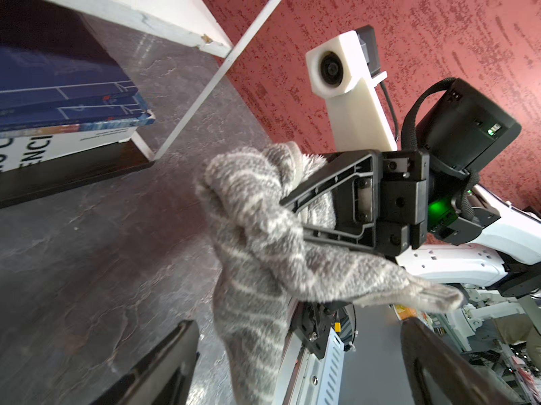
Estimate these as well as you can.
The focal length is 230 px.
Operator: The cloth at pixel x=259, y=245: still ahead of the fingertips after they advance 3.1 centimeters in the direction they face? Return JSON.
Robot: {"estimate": false}
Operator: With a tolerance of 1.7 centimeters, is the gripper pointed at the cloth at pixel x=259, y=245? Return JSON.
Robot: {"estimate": false}
